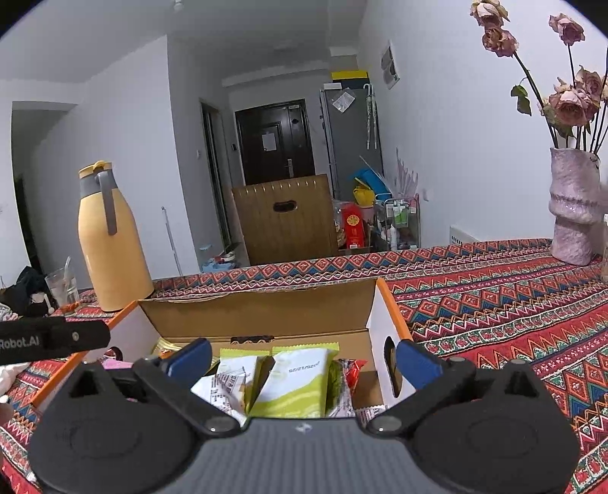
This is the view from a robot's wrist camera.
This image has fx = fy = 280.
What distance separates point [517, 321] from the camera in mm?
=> 286 millimeters
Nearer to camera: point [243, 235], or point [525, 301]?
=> point [525, 301]
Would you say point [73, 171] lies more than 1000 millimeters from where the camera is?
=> yep
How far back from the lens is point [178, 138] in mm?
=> 2393 millimeters
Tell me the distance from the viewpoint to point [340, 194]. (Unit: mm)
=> 2898 millimeters
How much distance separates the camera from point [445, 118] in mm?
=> 1153 millimeters
